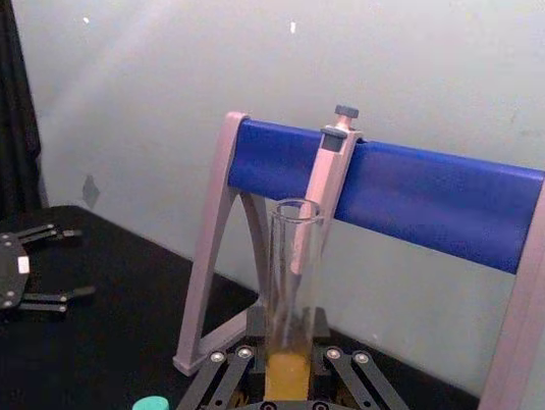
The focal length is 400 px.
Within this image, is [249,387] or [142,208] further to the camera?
[142,208]

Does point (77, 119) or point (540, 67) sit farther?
point (77, 119)

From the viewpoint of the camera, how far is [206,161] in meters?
0.595

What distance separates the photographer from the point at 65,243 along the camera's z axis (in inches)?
16.12

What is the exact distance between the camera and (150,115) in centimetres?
64.6

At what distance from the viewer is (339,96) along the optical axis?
43.6cm

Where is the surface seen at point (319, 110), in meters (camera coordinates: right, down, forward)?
(0.054, -0.108, 0.457)

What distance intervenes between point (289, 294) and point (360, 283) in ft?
1.225

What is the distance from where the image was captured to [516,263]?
0.838 feet

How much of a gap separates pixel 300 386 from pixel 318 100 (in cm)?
36.4

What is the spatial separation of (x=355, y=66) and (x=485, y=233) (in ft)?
0.750

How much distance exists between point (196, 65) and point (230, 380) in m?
0.507

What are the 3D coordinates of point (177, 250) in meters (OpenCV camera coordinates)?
(-0.162, 0.077, 0.689)

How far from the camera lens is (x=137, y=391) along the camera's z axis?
0.407 m

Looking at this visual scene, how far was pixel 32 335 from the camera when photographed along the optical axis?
47.1 centimetres

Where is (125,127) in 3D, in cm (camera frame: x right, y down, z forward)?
(-25.7, -13.5, 69.4)

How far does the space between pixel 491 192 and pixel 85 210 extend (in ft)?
2.563

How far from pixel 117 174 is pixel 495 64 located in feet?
2.081

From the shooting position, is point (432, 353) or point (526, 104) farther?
point (432, 353)

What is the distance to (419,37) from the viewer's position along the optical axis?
1.217ft

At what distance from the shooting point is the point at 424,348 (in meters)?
0.453

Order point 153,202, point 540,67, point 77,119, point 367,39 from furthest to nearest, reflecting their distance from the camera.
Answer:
point 77,119 → point 153,202 → point 367,39 → point 540,67

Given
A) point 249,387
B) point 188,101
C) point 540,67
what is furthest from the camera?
point 188,101
